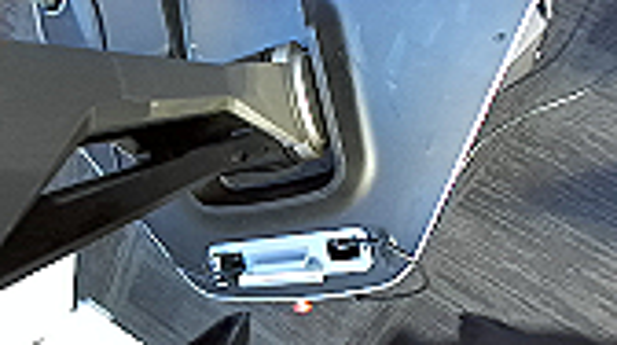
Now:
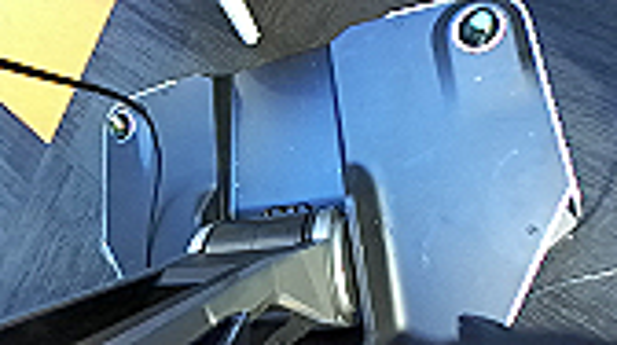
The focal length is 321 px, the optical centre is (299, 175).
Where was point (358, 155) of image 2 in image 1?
out of view
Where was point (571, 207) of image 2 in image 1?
[541, 6]
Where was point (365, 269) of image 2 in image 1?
[332, 105]
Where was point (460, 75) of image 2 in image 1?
out of view
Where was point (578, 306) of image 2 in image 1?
[541, 143]
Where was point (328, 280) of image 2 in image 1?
[291, 105]
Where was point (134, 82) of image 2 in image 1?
out of view
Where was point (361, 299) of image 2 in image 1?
[331, 137]
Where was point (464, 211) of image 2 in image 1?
[431, 29]
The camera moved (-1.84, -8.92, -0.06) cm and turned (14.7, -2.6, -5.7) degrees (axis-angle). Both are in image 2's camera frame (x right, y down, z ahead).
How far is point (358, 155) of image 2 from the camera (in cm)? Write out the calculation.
In image 1: out of view, so can't triangulate
Estimated depth ≈ 40.4 cm
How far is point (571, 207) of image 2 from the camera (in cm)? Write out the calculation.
In image 1: (541, 6)
Lens distortion: small
Corrected for the turn = (541, 6) rotated by (-14.7, 2.6, 5.7) degrees = (553, 120)
Parallax in y = 120 − 207 = -87 px
Pixels from centre = 120 − 175 = -55 px
Depth = (focal length × move down − pixels from centre × move ahead) / parallax = (321 × (-8.92) − (-55) × (-0.06)) / (-87) = (-2863.32 − 3.3) / (-87) = -2866.62 / (-87) = 32.9 cm
